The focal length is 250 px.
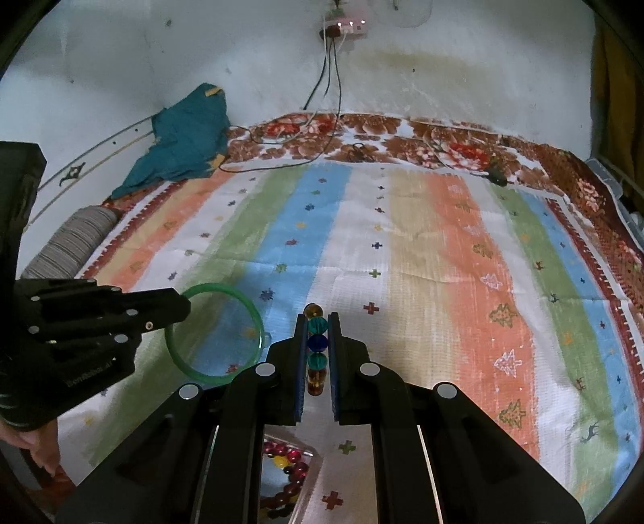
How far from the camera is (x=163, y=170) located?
2.310 feet

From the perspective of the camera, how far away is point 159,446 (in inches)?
1.56

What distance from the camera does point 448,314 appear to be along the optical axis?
0.928 feet

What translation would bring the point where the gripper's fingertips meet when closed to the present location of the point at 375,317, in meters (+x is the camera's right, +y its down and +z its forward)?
(0.065, 0.030, 0.165)

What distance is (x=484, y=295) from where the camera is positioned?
0.295m

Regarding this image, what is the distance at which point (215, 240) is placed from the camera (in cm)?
44.0

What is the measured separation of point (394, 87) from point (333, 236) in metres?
0.707

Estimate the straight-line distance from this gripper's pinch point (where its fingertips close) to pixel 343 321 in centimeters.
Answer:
17.0

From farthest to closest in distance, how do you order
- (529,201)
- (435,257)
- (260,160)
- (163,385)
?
1. (260,160)
2. (529,201)
3. (435,257)
4. (163,385)

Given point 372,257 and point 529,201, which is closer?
point 372,257

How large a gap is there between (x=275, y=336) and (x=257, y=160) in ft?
2.059

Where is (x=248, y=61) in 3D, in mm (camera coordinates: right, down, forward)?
(-297, -828, 733)

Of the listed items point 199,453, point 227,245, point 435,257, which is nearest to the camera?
point 199,453

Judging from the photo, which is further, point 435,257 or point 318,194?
point 318,194

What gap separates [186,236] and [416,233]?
1.471 ft

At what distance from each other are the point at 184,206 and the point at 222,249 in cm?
25.6

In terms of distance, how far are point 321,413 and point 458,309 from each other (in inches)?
8.40

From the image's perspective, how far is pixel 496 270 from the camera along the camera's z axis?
0.326 metres

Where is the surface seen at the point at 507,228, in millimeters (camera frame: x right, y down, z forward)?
(386, -73, 405)

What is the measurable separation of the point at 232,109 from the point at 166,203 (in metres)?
0.596

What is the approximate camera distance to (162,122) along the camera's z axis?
0.857 m

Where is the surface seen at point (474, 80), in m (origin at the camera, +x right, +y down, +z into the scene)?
(0.562, -0.670, 0.584)

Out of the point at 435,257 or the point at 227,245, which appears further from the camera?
the point at 227,245

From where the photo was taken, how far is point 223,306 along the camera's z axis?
12.89 inches

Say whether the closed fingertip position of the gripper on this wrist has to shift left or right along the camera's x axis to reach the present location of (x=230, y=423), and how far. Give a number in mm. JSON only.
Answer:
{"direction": "left", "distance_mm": 24}

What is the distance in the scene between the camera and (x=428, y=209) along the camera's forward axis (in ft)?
1.506

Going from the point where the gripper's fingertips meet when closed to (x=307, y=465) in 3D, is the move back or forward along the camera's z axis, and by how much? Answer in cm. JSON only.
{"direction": "forward", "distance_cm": 4.4}
